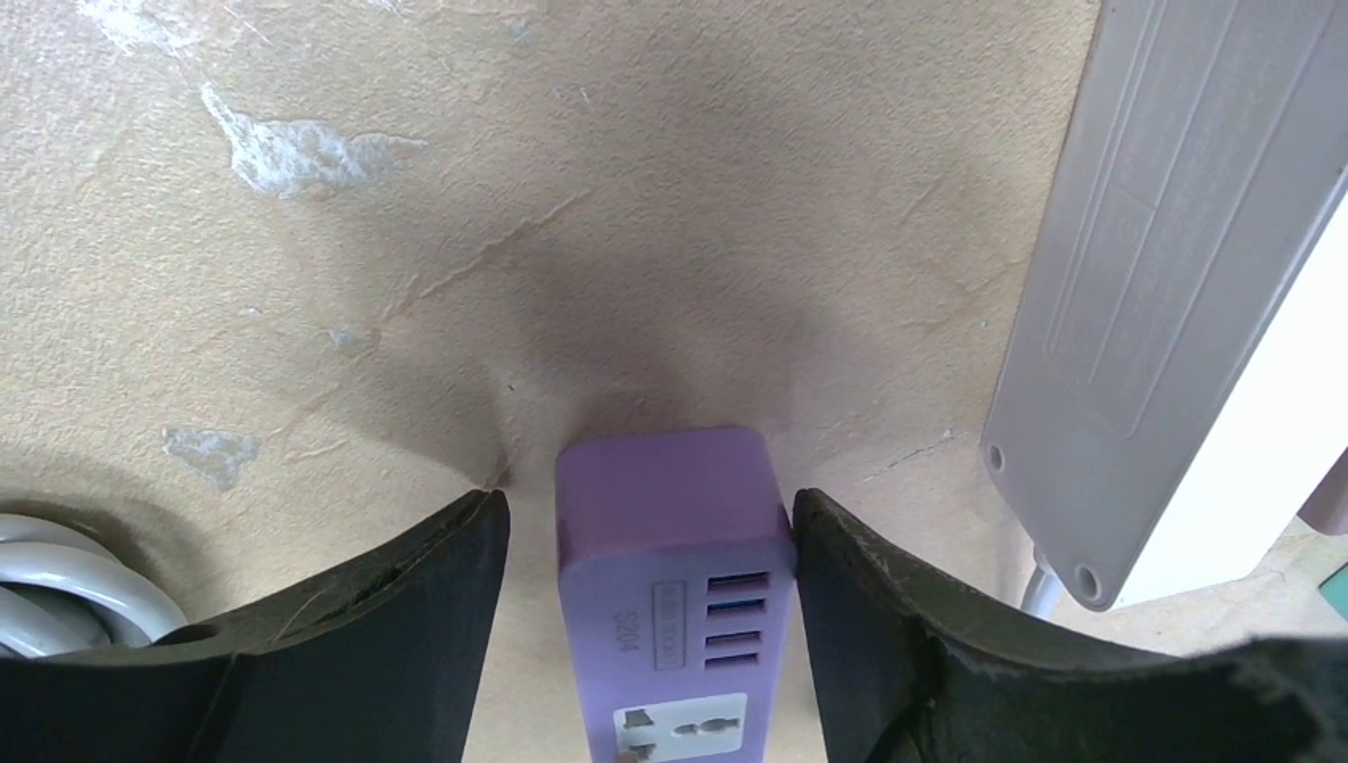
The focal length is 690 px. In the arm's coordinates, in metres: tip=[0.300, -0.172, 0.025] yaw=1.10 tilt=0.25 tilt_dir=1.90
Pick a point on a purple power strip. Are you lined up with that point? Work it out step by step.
Purple power strip: at (676, 552)
Where the gripper would land: (648, 503)
Error right in the picture ≈ 0.003 m
Error up in the picture ≈ 0.006 m (as if seen from straight overhead; perspective puts the point's pixel below the landing spot)
Picture right, in the arm's axes = (cos(yaw), sin(yaw)) = (cos(1.10), sin(1.10)) = (0.454, 0.891)
Picture up, in the arm's axes = (-sin(yaw), cos(yaw)) = (-0.891, 0.454)
Move = error right × picture right + error up × picture up = 0.003 × (0.454, 0.891) + 0.006 × (-0.891, 0.454) = (-0.004, 0.005) m
New position = tip + move = (0.300, -0.172) + (-0.004, 0.005) = (0.296, -0.167) m
Distance to move = √((-0.004)² + 0.005²) = 0.006 m
Lined up (within 0.02 m)? 0.006 < 0.02, so yes
